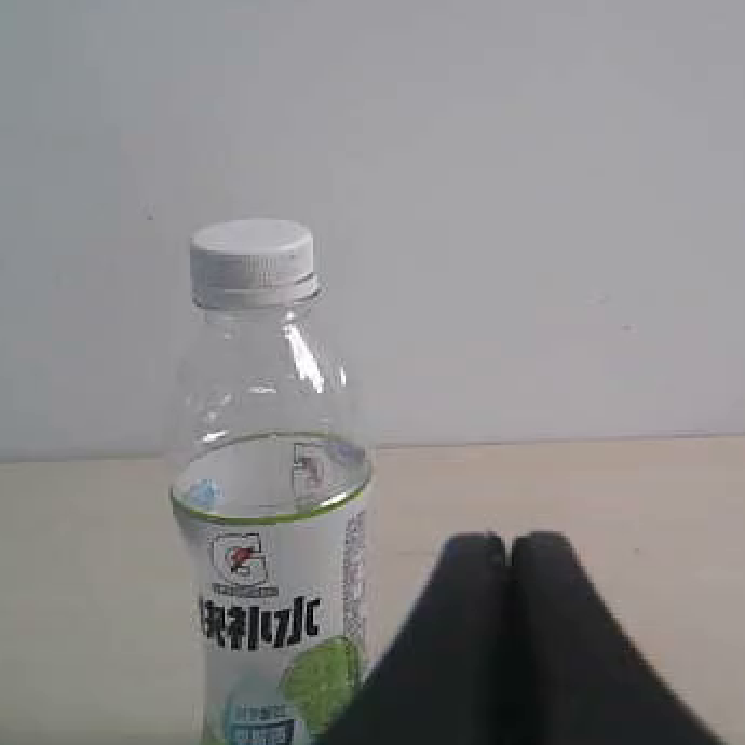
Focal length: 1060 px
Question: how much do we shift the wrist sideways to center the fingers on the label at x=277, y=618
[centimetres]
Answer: 7.4 centimetres left

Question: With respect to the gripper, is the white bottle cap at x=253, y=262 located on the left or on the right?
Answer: left

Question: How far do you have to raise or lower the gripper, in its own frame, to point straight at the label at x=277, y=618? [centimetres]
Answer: 14.9 centimetres down

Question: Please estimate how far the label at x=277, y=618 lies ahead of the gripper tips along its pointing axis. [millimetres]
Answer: 203 millimetres

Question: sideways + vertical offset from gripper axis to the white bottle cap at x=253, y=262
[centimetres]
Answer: 7.7 centimetres left, then 3.0 centimetres down

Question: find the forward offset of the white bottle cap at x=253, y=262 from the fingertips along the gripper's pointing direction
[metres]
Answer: 0.226 metres

